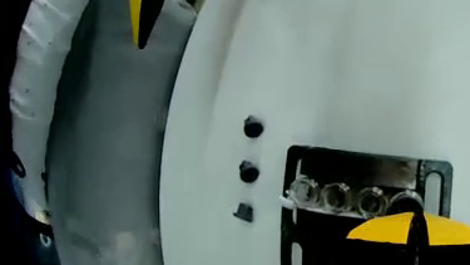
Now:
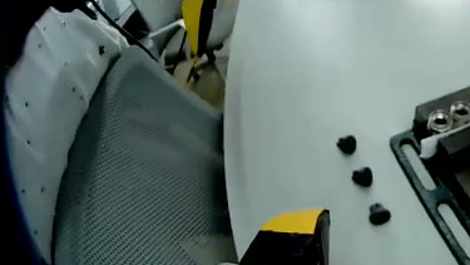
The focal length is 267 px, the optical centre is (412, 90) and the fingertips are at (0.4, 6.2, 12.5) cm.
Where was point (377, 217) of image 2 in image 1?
[244, 212]
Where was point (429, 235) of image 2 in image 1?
[275, 256]
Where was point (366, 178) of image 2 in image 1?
[250, 176]
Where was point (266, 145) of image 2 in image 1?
[200, 82]
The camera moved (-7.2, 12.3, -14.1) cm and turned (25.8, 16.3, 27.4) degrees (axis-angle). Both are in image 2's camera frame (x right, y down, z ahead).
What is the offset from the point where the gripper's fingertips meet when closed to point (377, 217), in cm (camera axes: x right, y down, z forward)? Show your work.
In image 1: (244, 212)
Lens distortion: too large to triangulate
Estimated depth ≈ 19.8 cm
Right of the camera ≈ -2.9 cm
Down from the camera ≈ 10.3 cm
Offset = (right, down, depth) − fingertips = (-2.9, 10.3, 19.8) − (0.4, 6.2, 12.5) = (-3.3, 4.1, 7.3) cm
Between the fingers? no
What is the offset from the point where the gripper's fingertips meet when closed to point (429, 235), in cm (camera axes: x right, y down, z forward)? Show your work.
In image 1: (275, 256)
Lens distortion: too large to triangulate
Estimated depth ≈ 19.8 cm
Right of the camera ≈ 1.3 cm
Down from the camera ≈ 12.0 cm
Offset = (right, down, depth) − fingertips = (1.3, 12.0, 19.8) − (0.4, 6.2, 12.5) = (0.9, 5.8, 7.3) cm
Between the fingers? no
